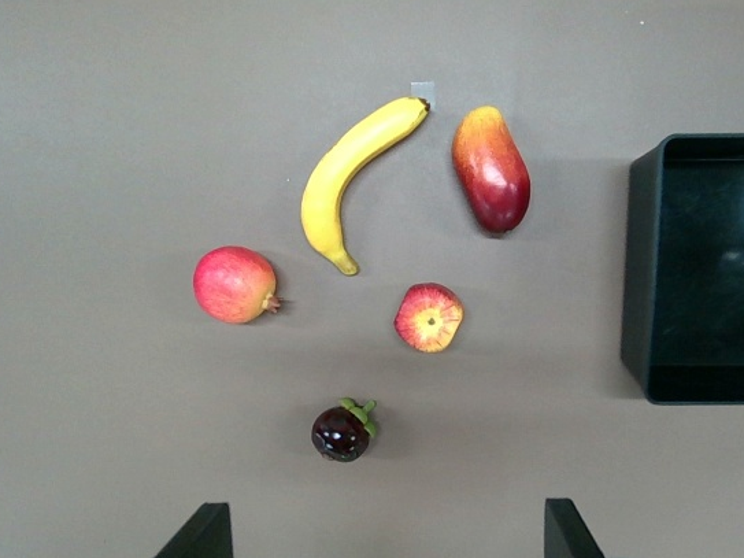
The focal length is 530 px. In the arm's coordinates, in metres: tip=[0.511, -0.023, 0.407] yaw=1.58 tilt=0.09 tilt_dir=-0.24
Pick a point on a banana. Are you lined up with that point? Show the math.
Banana: pixel (395, 121)
Spot straight below the gripper: (422, 311)
Error right in the picture ≈ -0.023 m
Error up in the picture ≈ 0.180 m
Picture right, in the arm's axes = (cos(yaw), sin(yaw)) = (cos(1.58), sin(1.58)) = (-0.009, 1.000)
Picture up, in the arm's axes = (-sin(yaw), cos(yaw)) = (-1.000, -0.009)
Move = error right · picture right + error up · picture up = -0.023 · (-0.009, 1.000) + 0.180 · (-1.000, -0.009) = (-0.180, -0.025) m
Target = tip + move = (0.511, -0.023) + (-0.180, -0.025) = (0.331, -0.048) m
Length of the move = √((-0.180)² + (-0.025)²) = 0.182 m
Lined up (within 0.02 m)? 0.182 ≥ 0.02, so no
